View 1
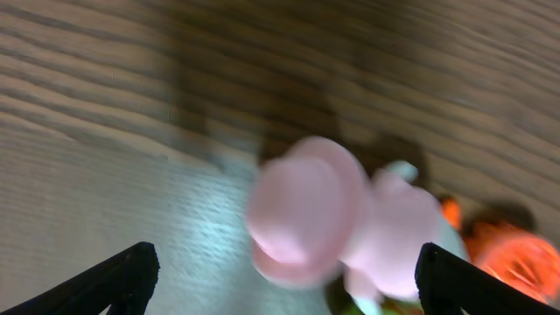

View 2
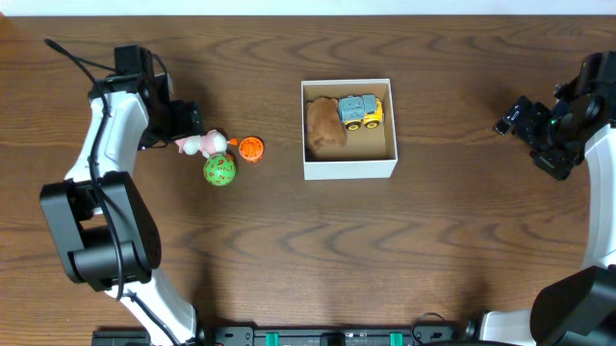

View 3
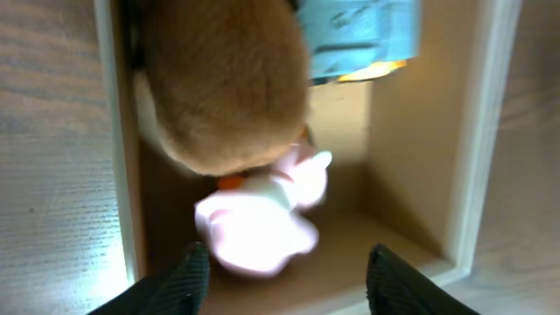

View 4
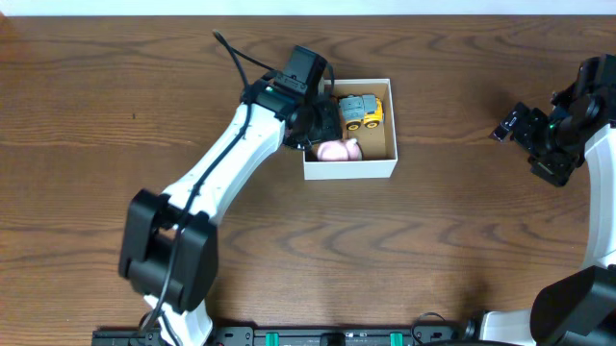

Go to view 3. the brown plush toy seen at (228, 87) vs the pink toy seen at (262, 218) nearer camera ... The brown plush toy.
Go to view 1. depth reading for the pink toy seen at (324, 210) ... 10.9cm.
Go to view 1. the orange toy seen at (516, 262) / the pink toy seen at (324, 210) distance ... 12.8cm.
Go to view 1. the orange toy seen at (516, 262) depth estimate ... 15.5cm.
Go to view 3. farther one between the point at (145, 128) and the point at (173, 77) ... The point at (145, 128).
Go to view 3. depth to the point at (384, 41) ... 15.8cm.
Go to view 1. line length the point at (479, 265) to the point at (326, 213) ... 11.0cm.
